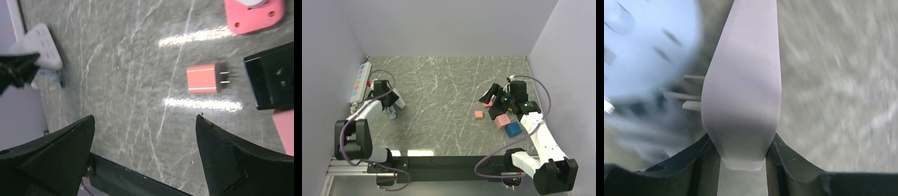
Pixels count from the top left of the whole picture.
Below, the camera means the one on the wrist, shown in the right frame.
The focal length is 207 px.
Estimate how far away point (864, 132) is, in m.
0.292
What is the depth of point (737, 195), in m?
0.228
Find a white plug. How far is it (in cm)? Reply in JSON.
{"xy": [742, 84], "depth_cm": 8.3}
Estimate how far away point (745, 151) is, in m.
0.112
